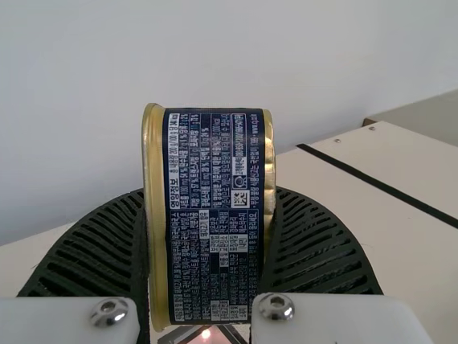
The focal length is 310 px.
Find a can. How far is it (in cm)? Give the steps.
Position in the image: (209, 158)
Endpoints: (206, 108), (215, 323)
Size in pixels = √((215 − 206)² + (323 − 108)²) = 215 px
True size ≈ 7.9 cm
Distance = focal length × true size ÷ size in pixels = 310 × 7.9 ÷ 215 = 11.4 cm
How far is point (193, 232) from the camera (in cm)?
11.1
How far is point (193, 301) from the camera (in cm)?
11.5
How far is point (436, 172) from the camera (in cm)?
58.4
